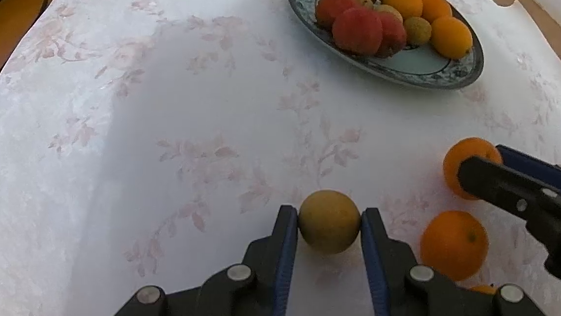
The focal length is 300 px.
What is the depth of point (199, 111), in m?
0.154
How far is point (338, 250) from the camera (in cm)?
11.5
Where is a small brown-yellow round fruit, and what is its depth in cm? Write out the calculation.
Location: (330, 220)
Opposite edges: (329, 189), (329, 254)
Span in the image = 254 - 189 = 65 px
Real span ~ 2.6 cm
Distance from the camera = focal length * real span / span in the image = 300 * 2.6 / 65 = 12.0 cm
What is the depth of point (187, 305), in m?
0.067
